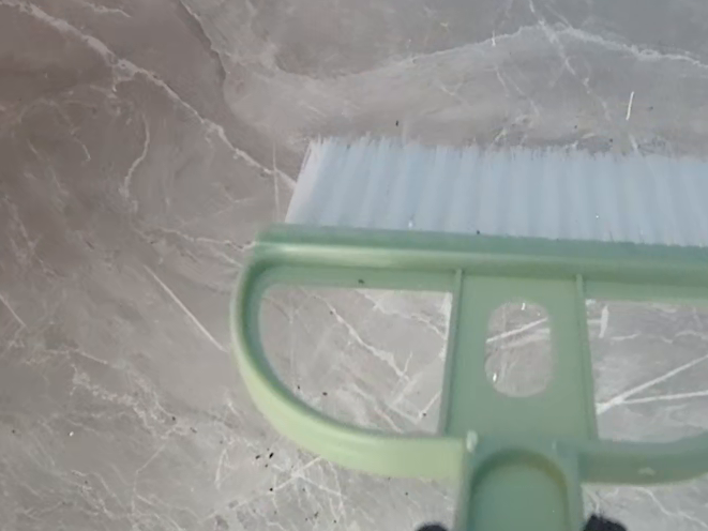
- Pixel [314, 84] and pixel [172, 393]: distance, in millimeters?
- 150 mm
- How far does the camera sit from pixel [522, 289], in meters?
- 0.115 m
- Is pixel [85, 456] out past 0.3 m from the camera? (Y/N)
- Y
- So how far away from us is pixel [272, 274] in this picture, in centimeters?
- 12.8 cm
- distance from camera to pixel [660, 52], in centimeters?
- 27.3 cm
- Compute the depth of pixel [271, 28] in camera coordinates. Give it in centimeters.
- 38.0 cm
